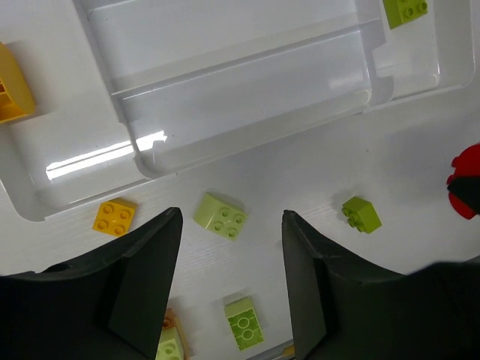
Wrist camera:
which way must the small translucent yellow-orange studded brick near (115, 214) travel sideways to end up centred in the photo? right
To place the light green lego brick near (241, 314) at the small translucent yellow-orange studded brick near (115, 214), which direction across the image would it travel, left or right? left
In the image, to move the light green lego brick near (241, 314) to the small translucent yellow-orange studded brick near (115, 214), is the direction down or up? up
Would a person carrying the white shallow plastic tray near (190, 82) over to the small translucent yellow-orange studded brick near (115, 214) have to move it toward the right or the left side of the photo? left
